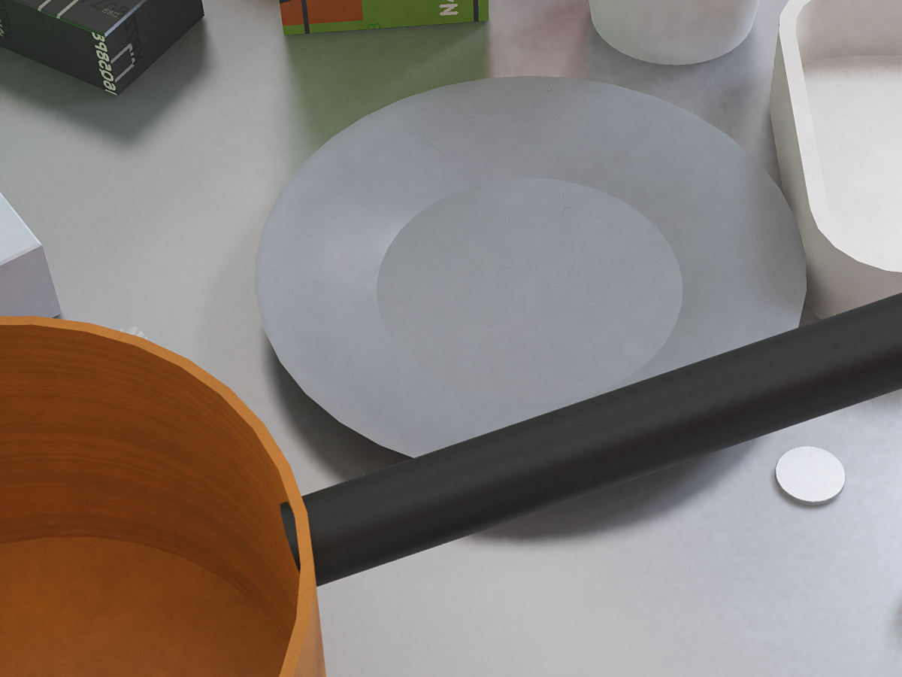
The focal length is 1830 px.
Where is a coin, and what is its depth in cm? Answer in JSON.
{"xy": [809, 475], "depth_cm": 54.5}
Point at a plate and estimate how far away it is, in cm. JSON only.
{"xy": [518, 256], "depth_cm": 60.5}
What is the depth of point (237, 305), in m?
0.601
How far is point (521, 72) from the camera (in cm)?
67.3
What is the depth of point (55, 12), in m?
0.659
